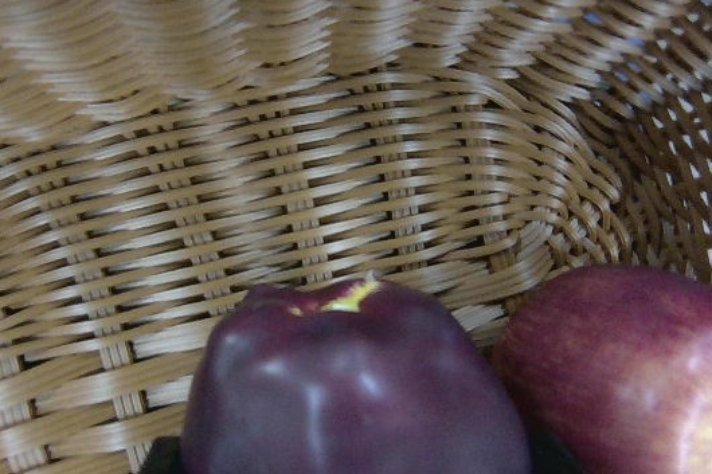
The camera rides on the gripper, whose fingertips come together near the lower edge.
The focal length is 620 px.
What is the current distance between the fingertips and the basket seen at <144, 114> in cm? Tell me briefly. It's 10.9 cm.
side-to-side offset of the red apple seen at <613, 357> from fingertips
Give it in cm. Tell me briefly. 6.2 cm right or so.
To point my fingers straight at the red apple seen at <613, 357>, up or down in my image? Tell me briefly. Shift up.
